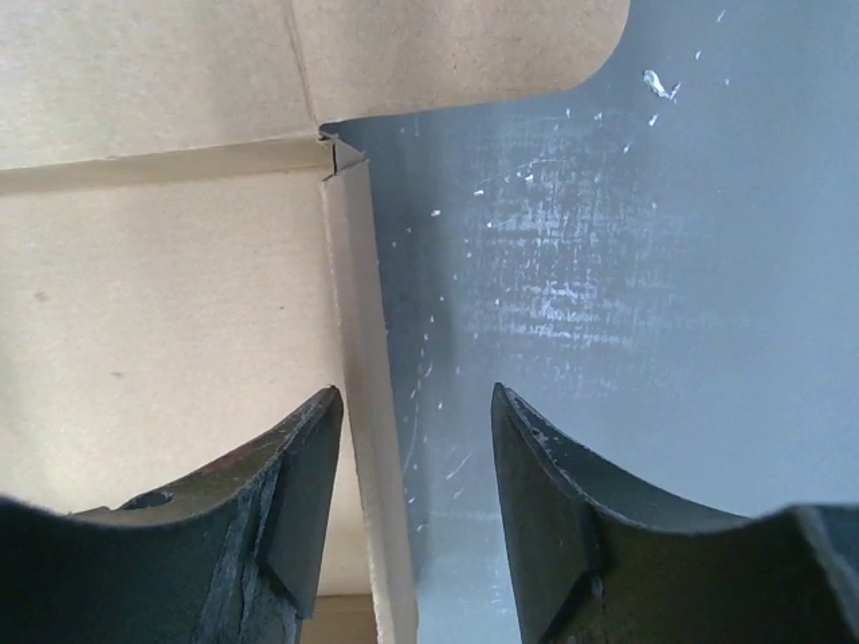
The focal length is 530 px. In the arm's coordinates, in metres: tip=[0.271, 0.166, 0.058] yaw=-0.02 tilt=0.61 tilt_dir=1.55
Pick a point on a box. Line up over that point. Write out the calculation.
Box: pixel (189, 274)
Where the gripper would land: (417, 348)
Offset right in the picture: about -0.080 m
Offset up in the picture: about 0.027 m
Picture right, in the arm's axes = (cos(yaw), sin(yaw)) = (cos(-0.02), sin(-0.02)) = (1.000, -0.020)
Picture up, in the arm's axes = (-sin(yaw), cos(yaw)) = (0.020, 1.000)
Move = offset right * picture right + offset up * picture up = -0.080 * (1.000, -0.020) + 0.027 * (0.020, 1.000) = (-0.079, 0.029) m
New position = tip + move = (0.271, 0.166) + (-0.079, 0.029) = (0.192, 0.195) m
Distance to move = sqrt((-0.079)^2 + 0.029^2) = 0.084 m
Lined up before moving (within 0.02 m)? 0.084 >= 0.02, so no
